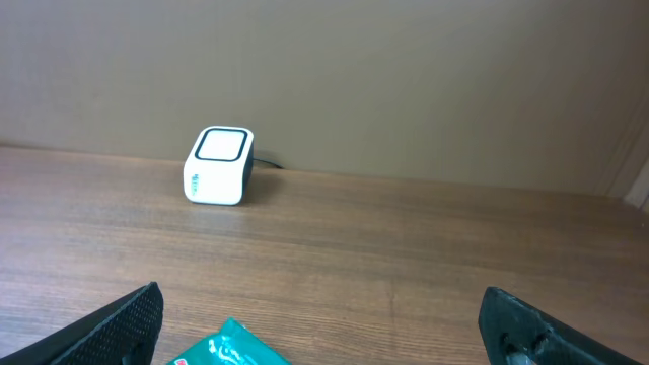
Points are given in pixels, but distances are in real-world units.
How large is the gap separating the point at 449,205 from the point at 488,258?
139 mm

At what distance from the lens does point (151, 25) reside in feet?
1.796

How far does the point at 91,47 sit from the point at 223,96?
240 mm

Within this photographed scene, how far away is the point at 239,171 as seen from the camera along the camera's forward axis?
491 millimetres

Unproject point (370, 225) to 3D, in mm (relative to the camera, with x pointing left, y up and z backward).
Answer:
(-72, -64, -480)

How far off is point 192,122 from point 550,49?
2.063 ft

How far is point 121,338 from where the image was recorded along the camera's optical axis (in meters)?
0.076

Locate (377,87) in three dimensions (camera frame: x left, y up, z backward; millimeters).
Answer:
(-98, 163, -570)

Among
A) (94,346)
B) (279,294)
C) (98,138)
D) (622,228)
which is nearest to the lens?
(94,346)

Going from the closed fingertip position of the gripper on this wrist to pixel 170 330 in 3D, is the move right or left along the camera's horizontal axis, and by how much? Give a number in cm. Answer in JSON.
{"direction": "left", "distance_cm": 13.7}

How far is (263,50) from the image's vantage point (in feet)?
1.820

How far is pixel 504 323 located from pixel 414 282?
1.014ft

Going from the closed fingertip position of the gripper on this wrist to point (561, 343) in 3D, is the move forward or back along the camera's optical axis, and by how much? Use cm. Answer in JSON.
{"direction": "back", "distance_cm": 3.0}

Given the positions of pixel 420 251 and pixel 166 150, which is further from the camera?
pixel 166 150

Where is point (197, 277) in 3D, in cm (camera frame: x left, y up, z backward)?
(13.7, -10.6, -36.2)

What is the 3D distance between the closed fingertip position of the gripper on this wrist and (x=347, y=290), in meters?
0.278

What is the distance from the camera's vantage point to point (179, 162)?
25.06 inches

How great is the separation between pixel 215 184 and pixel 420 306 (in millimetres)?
325

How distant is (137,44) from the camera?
22.13 inches

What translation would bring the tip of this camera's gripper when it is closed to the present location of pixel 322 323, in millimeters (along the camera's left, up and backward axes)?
(-2, -102, -221)

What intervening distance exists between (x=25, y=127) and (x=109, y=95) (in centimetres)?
20.0

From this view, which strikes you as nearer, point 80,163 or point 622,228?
point 622,228

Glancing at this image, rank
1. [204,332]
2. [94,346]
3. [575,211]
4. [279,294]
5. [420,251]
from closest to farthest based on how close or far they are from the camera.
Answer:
[94,346] → [204,332] → [279,294] → [420,251] → [575,211]

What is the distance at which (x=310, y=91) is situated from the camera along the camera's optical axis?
0.580m

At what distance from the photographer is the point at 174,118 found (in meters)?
0.616

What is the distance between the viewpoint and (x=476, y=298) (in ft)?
1.177
